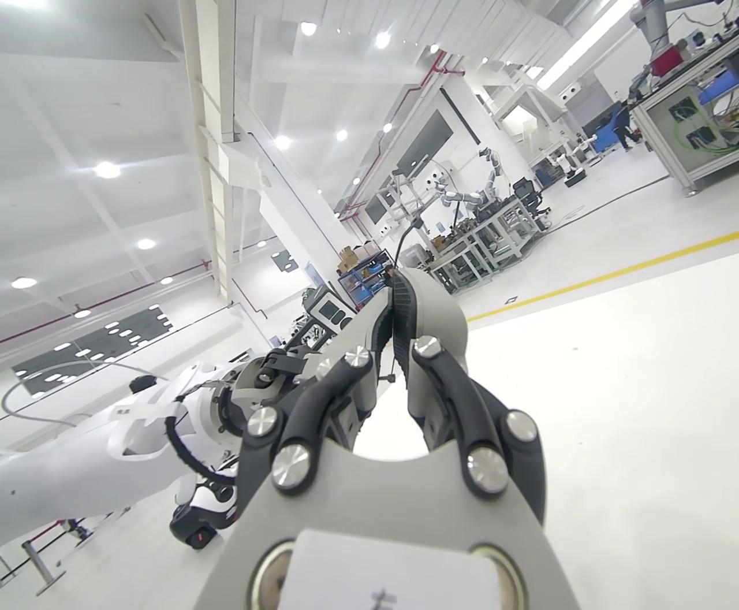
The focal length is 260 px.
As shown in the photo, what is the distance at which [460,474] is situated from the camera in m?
0.07

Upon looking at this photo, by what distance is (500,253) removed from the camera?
3.97m

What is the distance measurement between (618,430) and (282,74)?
15.011 ft

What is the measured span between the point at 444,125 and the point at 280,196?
439.5cm

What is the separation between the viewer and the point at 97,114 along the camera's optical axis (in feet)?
9.74

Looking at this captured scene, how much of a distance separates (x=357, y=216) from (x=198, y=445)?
7.41 metres

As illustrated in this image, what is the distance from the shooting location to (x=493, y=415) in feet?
0.27

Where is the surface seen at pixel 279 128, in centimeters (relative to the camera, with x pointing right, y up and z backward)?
(-192.0, 267.8, -437.9)

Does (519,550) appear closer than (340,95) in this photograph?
Yes

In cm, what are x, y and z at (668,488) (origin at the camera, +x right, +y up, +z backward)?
(21.6, -15.9, -20.0)

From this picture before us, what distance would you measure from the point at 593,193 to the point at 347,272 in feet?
13.50

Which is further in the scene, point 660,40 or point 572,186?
point 572,186

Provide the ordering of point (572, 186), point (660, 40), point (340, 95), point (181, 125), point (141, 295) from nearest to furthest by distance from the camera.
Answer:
point (660, 40)
point (181, 125)
point (340, 95)
point (572, 186)
point (141, 295)

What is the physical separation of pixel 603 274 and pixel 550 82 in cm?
616.4

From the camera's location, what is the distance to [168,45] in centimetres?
275.6

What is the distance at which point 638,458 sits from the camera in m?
0.23

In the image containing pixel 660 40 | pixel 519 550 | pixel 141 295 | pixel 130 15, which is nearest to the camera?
pixel 519 550

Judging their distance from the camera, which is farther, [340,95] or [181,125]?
[340,95]

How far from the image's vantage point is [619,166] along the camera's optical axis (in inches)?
170.24

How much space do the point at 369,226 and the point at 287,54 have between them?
4189 mm

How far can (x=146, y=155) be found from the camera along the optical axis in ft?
12.66

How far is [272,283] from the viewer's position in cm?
713.1

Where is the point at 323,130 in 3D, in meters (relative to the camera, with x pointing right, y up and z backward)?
(-1.372, 3.119, -5.169)
